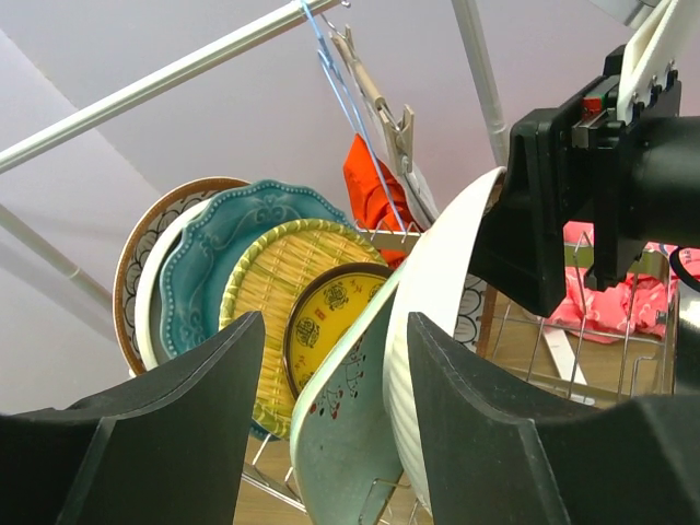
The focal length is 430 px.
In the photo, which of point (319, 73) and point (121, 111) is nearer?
point (121, 111)

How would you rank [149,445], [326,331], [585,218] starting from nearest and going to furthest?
[149,445], [585,218], [326,331]

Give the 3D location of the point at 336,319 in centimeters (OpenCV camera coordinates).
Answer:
(-1.4, 4.3, 35.7)

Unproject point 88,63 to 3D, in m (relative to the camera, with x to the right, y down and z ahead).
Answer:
(-0.431, -0.331, 0.689)

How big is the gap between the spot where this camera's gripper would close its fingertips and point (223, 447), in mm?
58

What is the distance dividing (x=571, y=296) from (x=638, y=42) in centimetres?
56.4

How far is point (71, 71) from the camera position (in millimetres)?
701

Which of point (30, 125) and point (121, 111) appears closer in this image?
point (121, 111)

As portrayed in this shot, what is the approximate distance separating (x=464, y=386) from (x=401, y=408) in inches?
4.78

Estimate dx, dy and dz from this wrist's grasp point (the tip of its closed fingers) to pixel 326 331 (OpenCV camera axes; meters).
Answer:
(-0.015, 0.034, 0.201)

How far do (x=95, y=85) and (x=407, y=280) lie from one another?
756 millimetres

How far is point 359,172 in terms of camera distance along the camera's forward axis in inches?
22.31

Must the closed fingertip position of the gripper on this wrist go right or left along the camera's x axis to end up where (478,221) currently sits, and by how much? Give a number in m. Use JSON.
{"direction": "right", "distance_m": 0.061}

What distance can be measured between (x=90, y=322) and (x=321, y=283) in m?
0.544

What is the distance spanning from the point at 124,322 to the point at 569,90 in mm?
669

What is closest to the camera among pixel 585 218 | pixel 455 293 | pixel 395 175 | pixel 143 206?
pixel 455 293

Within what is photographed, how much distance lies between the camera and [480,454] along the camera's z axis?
65 mm

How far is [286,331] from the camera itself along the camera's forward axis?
1.050ft

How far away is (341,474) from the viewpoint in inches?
9.29

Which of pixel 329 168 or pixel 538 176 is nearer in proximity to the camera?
pixel 538 176

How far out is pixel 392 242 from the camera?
0.416m

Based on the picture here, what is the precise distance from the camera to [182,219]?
30.9cm

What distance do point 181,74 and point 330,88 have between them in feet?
1.016

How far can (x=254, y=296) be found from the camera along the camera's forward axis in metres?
0.316

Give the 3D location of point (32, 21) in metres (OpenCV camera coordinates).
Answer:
(-0.487, -0.374, 0.645)

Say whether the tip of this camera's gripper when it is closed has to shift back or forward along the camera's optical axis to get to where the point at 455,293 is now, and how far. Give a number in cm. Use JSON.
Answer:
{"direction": "forward", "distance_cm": 2.5}

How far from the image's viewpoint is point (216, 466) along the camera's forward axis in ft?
0.319
